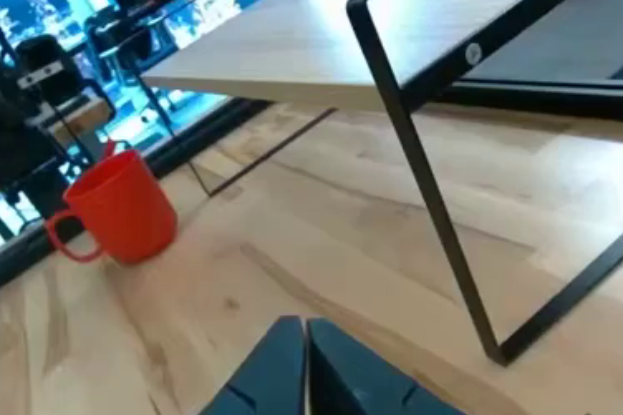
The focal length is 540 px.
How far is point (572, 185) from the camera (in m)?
0.337
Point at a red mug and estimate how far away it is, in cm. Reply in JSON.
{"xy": [118, 201], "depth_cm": 50.6}
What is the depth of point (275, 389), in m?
0.073
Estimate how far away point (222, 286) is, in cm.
43.6
